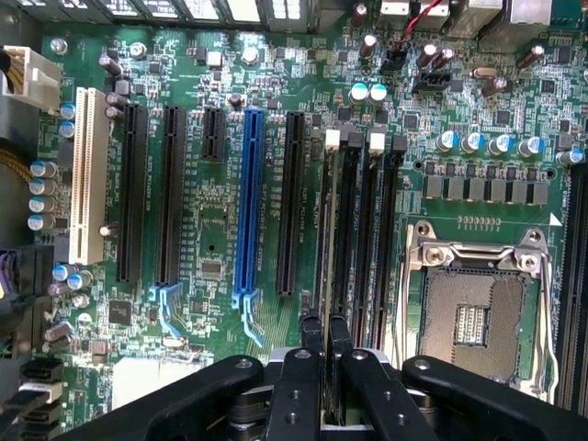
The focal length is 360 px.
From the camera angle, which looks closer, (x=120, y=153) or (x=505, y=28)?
(x=505, y=28)

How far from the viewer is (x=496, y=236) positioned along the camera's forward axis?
0.182 metres

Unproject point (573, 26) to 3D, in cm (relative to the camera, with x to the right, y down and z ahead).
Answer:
(13.9, -9.9, 17.8)

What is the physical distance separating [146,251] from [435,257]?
148 mm

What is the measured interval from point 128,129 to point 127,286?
0.081m

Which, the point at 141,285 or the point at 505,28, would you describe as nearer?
the point at 505,28

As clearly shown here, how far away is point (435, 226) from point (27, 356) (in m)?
0.225

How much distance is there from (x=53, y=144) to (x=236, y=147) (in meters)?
0.097

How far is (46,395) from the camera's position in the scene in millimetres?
185

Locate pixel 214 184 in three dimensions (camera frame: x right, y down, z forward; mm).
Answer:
(-41, -21, 188)

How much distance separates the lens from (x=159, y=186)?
188mm

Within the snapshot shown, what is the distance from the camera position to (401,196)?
18.4 cm

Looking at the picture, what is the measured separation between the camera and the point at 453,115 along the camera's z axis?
0.182 m

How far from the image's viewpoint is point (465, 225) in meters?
0.183

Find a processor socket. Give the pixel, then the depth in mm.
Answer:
[479,312], 183 mm

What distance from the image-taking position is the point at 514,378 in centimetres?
18.3

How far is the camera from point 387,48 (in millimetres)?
181

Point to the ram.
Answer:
[328, 239]

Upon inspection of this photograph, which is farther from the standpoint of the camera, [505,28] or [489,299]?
[489,299]

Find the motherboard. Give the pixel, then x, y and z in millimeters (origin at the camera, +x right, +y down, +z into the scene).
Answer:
[210, 230], at (-43, 3, 189)
